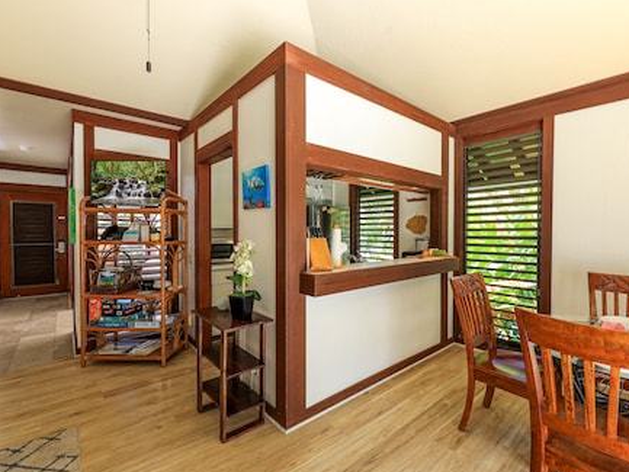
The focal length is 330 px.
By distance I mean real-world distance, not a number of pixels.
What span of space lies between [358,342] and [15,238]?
7.21 meters

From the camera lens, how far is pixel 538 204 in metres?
2.82

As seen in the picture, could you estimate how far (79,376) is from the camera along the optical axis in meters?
3.06

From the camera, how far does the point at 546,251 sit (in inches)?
108

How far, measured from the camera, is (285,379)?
6.94ft

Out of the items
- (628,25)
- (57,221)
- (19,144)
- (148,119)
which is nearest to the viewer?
(628,25)

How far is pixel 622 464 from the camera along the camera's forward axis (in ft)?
3.71

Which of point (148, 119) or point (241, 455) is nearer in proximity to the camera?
point (241, 455)

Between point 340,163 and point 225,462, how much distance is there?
198 cm

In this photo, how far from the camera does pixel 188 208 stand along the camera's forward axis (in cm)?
374

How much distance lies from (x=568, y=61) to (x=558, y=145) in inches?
26.9

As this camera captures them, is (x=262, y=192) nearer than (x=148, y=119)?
Yes

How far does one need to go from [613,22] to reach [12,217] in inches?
349

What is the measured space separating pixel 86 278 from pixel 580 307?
461cm

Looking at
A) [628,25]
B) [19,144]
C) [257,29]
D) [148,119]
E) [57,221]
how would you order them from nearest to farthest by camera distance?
[628,25]
[257,29]
[148,119]
[19,144]
[57,221]

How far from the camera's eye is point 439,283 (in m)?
3.27

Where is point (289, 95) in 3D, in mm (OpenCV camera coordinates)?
(-136, -893, 2072)

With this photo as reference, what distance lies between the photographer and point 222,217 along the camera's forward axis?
175 inches

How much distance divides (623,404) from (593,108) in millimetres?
2237

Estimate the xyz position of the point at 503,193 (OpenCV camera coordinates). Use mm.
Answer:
(1908, -421, 3061)

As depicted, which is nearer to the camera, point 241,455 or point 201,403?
point 241,455

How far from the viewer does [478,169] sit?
3261mm

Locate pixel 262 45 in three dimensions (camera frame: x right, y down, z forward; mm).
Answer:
(-424, -1648, 2850)
